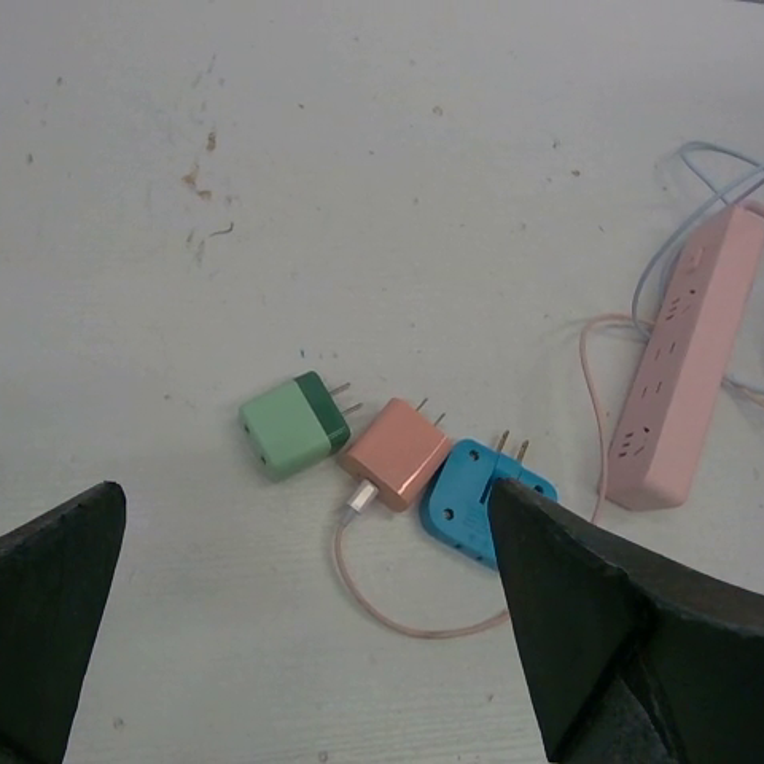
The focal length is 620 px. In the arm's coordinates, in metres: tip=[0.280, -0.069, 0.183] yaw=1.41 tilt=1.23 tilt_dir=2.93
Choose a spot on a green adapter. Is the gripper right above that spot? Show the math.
Green adapter: pixel (295, 425)
Where the gripper would land: (265, 566)
Error right in the picture ~ 0.011 m
Error up in the picture ~ 0.066 m
Picture right, in the arm's axes = (cos(yaw), sin(yaw)) = (cos(1.41), sin(1.41)) = (0.160, 0.987)
Picture up, in the arm's axes = (-sin(yaw), cos(yaw)) = (-0.987, 0.160)
Move = error right * picture right + error up * picture up = 0.011 * (0.160, 0.987) + 0.066 * (-0.987, 0.160) = (-0.063, 0.021) m
New position = tip + move = (0.280, -0.069) + (-0.063, 0.021) = (0.217, -0.048) m
Length of the move = sqrt((-0.063)**2 + 0.021**2) = 0.066 m
Lined up (within 0.02 m)? 0.066 >= 0.02, so no
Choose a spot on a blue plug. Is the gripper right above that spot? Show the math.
Blue plug: pixel (454, 505)
Where the gripper would land: (265, 566)
Error right in the picture ~ 0.094 m
Error up in the picture ~ 0.030 m
Picture right, in the arm's axes = (cos(yaw), sin(yaw)) = (cos(1.41), sin(1.41)) = (0.160, 0.987)
Picture up, in the arm's axes = (-sin(yaw), cos(yaw)) = (-0.987, 0.160)
Move = error right * picture right + error up * picture up = 0.094 * (0.160, 0.987) + 0.030 * (-0.987, 0.160) = (-0.015, 0.098) m
New position = tip + move = (0.280, -0.069) + (-0.015, 0.098) = (0.265, 0.029) m
Length of the move = sqrt((-0.015)**2 + 0.098**2) = 0.099 m
Lined up (within 0.02 m)? 0.099 >= 0.02, so no
